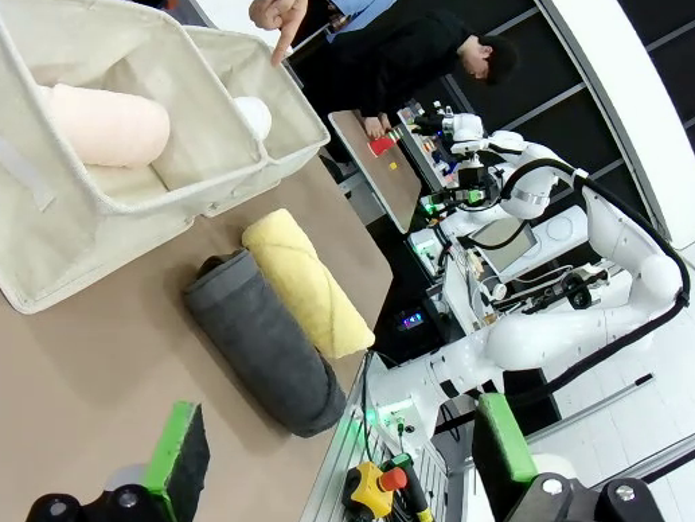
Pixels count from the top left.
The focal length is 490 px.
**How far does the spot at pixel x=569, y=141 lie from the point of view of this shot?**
I'd say 4.22 meters.

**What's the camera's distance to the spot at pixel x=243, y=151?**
0.52 meters, roughly.

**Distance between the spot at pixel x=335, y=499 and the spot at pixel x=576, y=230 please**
roughly 3.88 meters

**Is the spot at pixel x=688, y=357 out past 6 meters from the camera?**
no

